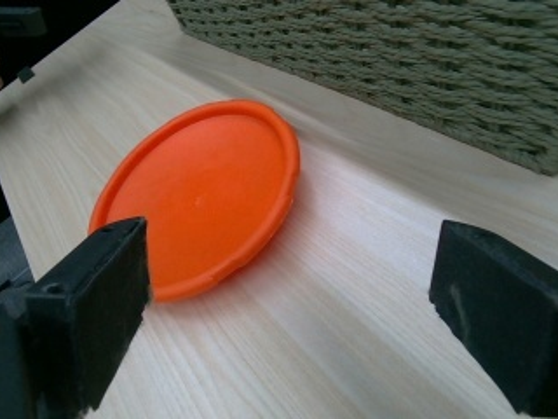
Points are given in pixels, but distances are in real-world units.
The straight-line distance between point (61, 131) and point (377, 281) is 14.1 inches.
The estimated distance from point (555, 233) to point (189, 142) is 8.5 inches.
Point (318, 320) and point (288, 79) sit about 7.6 inches from each other.
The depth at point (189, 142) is 10.5 inches.
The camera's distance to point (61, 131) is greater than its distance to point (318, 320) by 7.8 inches.
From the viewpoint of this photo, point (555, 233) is 6.8 inches away.
